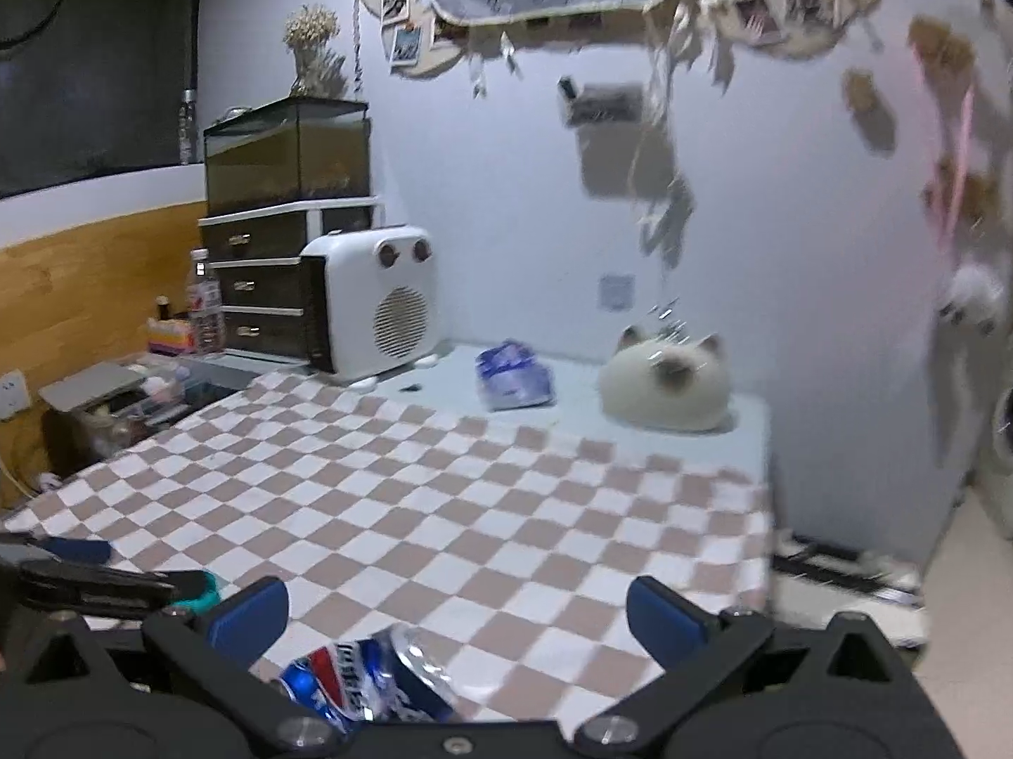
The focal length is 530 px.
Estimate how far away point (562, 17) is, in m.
0.617
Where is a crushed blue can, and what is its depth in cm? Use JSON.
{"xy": [378, 678], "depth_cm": 26.4}
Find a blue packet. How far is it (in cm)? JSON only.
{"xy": [511, 374], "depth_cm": 69.2}
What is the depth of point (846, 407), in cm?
65.2
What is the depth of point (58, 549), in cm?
27.3
